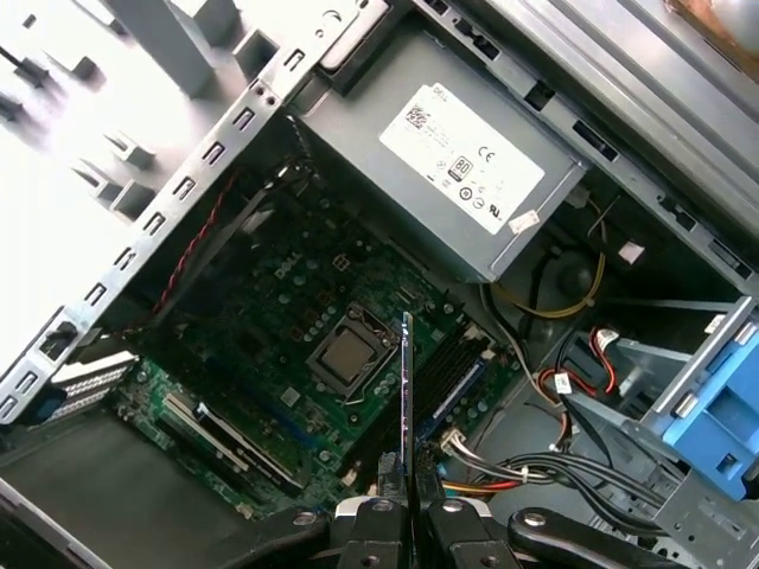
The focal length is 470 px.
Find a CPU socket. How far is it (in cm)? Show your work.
Pixel: (359, 344)
Opposite edges: (327, 385), (378, 320)
Apparent size = √((378 − 327)² + (385 − 320)²) = 83 px
Actual size ≈ 6.6 cm
Depth = focal length × actual size ÷ apparent size = 470 × 6.6 ÷ 83 = 37.4 cm
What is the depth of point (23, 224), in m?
0.387
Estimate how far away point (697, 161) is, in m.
0.222
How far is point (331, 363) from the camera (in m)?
0.376
